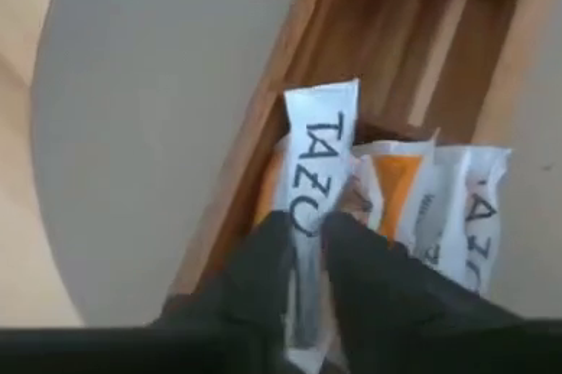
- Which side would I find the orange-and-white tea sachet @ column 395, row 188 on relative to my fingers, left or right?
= right
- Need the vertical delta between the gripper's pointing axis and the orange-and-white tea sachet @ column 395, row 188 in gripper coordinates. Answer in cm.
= up 0.5
